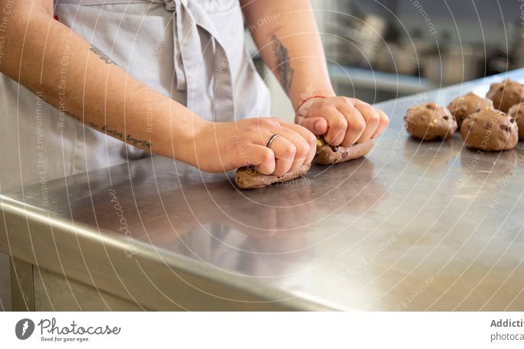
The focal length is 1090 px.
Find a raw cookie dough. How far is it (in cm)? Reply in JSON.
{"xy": [264, 180], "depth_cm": 137.7}
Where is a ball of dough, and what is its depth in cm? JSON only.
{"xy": [490, 130], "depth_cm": 151.6}
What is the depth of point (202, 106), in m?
1.643
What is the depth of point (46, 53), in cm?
137.4
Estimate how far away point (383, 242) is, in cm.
121.7
